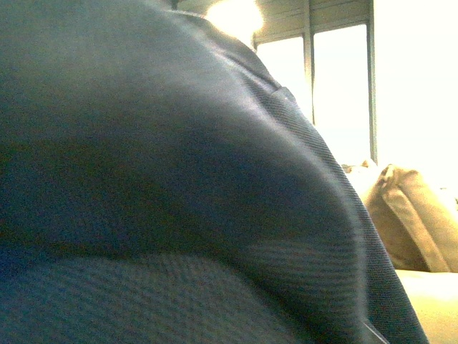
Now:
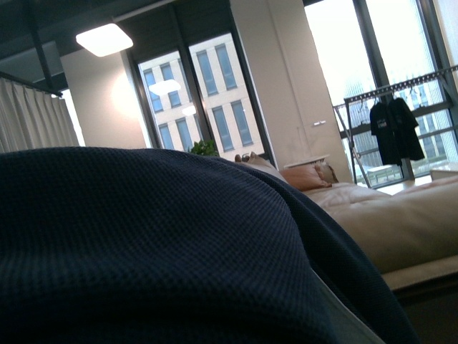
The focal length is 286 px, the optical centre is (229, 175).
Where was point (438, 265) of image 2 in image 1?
out of view
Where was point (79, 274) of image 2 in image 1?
on the gripper
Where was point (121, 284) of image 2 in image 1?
on the gripper
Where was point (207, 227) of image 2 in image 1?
moved
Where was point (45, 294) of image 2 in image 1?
on the gripper
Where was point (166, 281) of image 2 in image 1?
on the gripper
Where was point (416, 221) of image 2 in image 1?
out of view
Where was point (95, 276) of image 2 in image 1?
on the gripper
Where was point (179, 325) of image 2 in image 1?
on the gripper
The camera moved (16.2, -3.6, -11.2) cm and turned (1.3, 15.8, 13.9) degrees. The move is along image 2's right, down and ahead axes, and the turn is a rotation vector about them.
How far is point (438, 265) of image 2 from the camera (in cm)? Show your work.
In image 1: out of view, so can't triangulate
Depth: about 43.6 cm
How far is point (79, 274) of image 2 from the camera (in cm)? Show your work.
In image 1: it moves with the camera, so can't triangulate
Depth: about 5.3 cm
